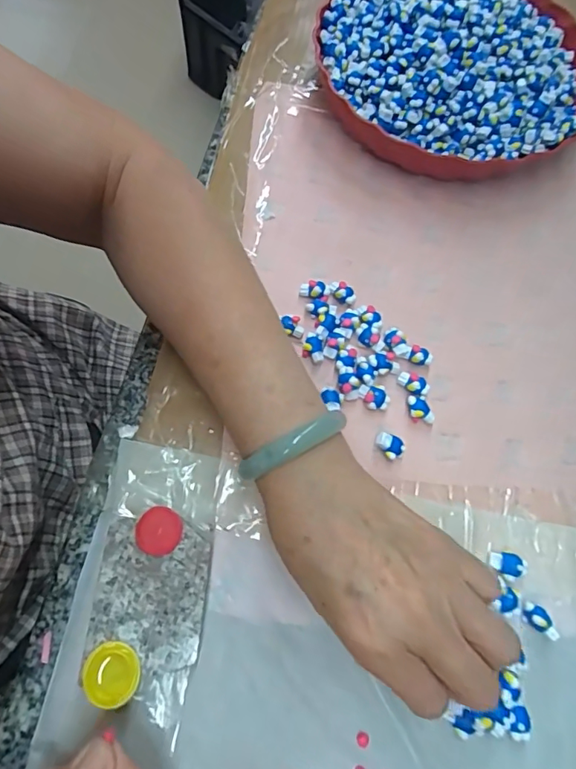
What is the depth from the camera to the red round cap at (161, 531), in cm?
27.4
